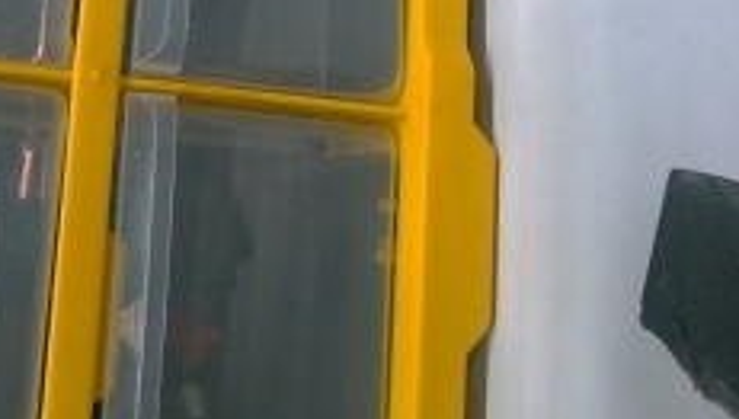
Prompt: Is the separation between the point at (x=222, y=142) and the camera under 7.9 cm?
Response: no

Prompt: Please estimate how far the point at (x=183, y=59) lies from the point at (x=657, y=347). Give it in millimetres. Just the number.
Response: 128

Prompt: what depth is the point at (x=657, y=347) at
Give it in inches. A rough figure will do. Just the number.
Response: 6

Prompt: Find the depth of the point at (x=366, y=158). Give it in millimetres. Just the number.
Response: 205

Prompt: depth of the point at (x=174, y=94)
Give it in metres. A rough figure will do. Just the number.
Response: 0.17

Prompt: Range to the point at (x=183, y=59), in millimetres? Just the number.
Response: 177

